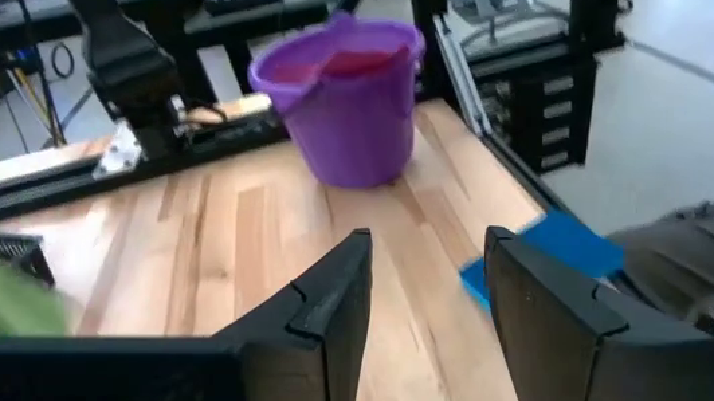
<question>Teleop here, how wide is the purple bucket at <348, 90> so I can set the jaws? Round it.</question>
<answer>15 centimeters.</answer>
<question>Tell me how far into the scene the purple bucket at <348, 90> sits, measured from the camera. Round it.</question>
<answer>37 centimeters.</answer>
